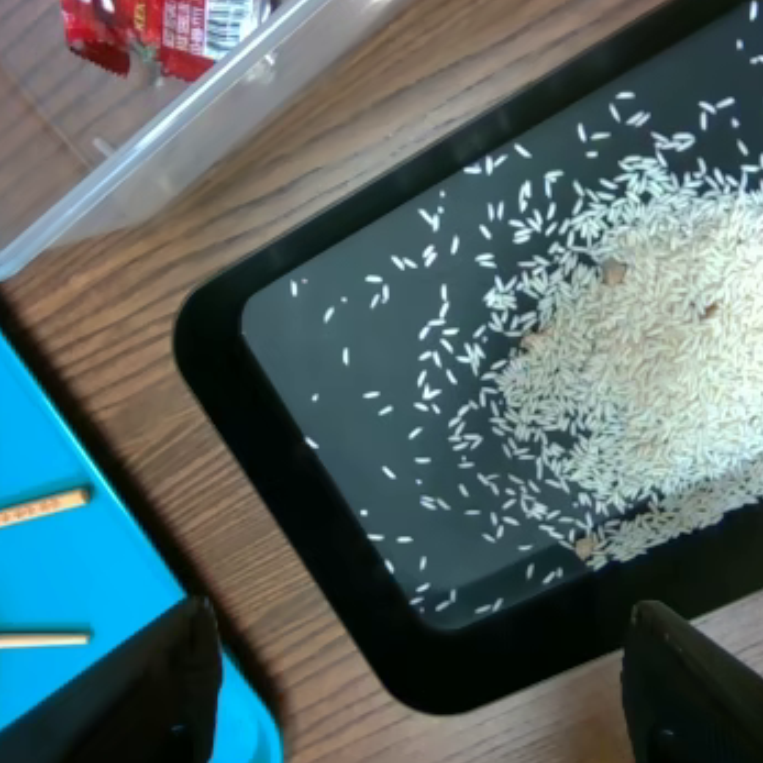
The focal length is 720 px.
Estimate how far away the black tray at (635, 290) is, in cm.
25.5
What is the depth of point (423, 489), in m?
0.29
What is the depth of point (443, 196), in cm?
26.4
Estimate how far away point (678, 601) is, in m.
0.26
